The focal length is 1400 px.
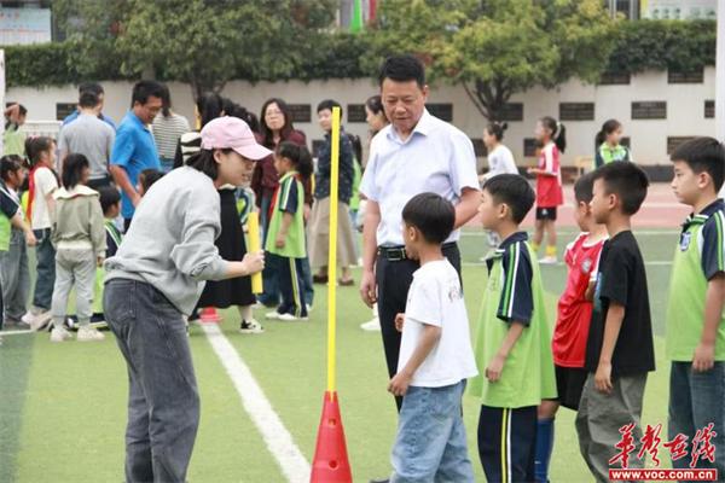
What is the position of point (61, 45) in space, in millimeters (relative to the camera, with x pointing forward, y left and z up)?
(40312, 8666, 5644)

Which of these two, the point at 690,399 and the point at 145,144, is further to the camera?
the point at 145,144

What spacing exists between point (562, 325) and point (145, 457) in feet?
6.42

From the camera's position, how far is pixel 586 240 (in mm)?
6492

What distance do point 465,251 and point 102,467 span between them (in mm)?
11583

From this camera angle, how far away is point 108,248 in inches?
441

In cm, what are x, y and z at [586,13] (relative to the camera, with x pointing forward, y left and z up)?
(3709, -593, 602)

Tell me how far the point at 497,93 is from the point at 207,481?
33186mm

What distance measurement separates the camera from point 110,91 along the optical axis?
40.8m

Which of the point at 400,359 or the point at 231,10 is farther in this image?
the point at 231,10

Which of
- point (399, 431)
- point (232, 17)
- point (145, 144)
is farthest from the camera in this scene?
point (232, 17)

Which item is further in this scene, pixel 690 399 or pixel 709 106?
pixel 709 106

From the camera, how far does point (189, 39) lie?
3659 centimetres

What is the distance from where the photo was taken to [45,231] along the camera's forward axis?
39.6ft

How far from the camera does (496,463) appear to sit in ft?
19.9

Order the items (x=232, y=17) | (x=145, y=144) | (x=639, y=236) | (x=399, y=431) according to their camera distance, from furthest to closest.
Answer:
1. (x=232, y=17)
2. (x=639, y=236)
3. (x=145, y=144)
4. (x=399, y=431)

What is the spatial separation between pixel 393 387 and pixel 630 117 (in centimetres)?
3612

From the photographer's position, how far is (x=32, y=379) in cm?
948

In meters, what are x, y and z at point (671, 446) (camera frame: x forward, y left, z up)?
(6.11, -1.35, -0.89)

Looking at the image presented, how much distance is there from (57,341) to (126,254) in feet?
17.7

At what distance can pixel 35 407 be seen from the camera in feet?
28.2

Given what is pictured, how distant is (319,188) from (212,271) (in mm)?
8671

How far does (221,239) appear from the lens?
11.0m
